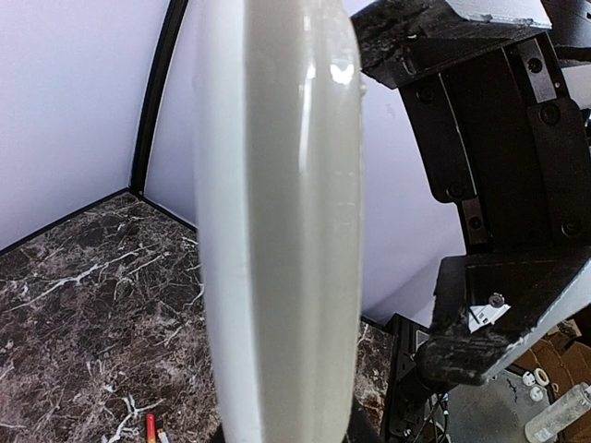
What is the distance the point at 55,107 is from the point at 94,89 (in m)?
0.10

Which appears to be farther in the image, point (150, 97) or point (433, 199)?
point (150, 97)

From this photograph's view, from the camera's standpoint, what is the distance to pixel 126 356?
1.257 feet

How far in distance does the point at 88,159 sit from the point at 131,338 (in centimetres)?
40.1

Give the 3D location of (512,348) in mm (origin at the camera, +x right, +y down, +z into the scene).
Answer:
(54, 30, 59)

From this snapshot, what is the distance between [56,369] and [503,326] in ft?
1.56

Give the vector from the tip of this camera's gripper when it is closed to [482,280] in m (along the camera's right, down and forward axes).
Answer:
(0.074, -0.032, 0.015)

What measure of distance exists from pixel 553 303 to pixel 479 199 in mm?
62

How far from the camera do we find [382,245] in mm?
638

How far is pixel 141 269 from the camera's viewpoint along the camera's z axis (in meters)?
0.53

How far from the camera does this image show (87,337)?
14.89 inches

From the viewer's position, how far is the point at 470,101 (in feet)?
0.35

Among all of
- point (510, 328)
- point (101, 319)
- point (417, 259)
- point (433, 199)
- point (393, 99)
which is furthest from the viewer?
point (417, 259)

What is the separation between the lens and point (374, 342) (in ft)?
1.92

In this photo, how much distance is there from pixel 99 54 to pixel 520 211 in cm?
65.6

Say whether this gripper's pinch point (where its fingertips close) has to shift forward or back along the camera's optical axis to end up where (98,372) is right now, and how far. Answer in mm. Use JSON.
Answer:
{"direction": "forward", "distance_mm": 251}

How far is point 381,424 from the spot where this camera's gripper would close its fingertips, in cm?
44.9

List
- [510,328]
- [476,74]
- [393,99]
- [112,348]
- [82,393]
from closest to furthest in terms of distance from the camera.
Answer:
1. [510,328]
2. [476,74]
3. [82,393]
4. [112,348]
5. [393,99]

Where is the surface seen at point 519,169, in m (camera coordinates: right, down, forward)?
(0.091, -0.021, 0.100)

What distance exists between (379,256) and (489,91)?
0.58 m

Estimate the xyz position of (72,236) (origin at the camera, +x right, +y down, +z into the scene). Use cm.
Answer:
(-41.9, 2.7, 51.9)

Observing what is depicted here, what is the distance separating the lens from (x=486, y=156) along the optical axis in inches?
4.31

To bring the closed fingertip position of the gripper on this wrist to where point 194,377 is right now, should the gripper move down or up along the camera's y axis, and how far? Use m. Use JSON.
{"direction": "down", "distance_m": 0.165}

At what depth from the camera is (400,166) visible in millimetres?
563

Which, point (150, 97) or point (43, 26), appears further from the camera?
point (150, 97)

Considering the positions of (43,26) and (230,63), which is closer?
(230,63)

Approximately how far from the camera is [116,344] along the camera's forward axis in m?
0.39
